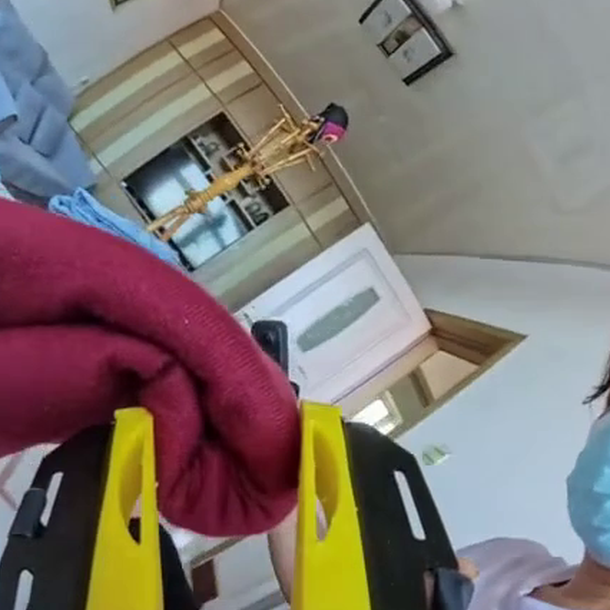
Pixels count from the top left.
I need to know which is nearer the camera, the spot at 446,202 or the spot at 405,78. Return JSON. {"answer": "spot at 405,78"}
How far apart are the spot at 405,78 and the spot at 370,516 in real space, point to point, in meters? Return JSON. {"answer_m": 3.48}
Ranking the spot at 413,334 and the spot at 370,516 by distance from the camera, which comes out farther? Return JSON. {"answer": "spot at 413,334"}
